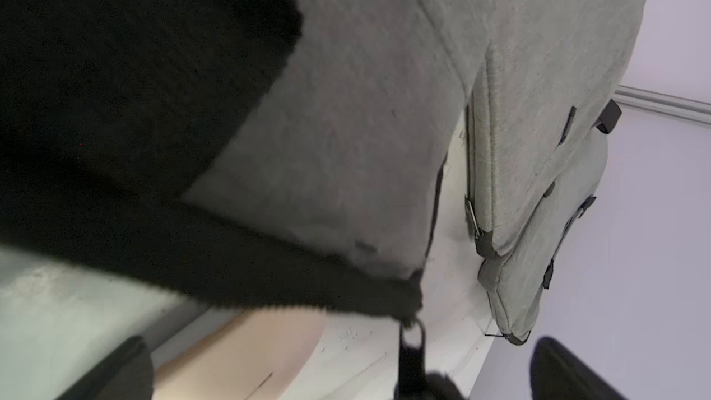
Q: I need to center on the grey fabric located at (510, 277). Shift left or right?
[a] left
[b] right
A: b
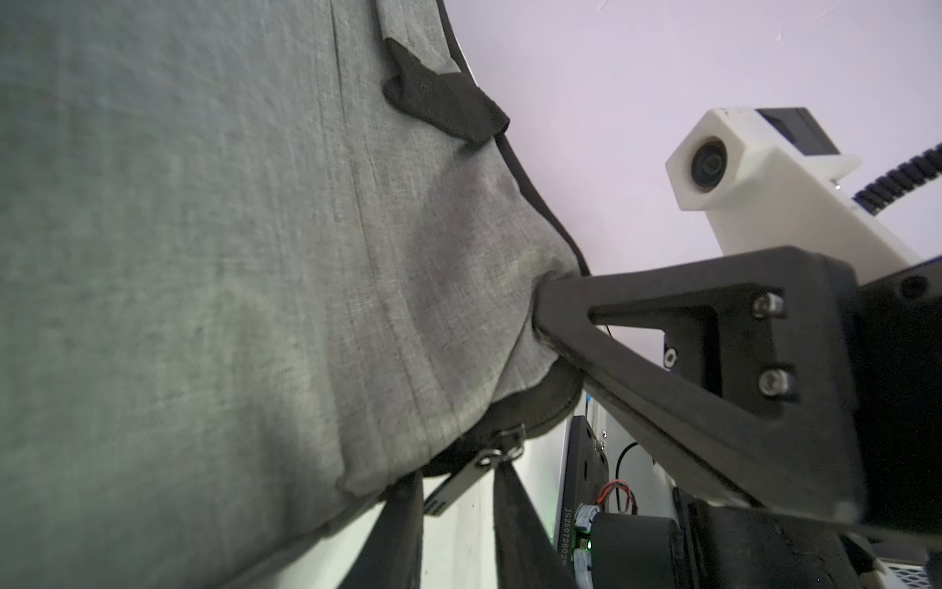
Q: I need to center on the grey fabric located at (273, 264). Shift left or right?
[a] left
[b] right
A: a
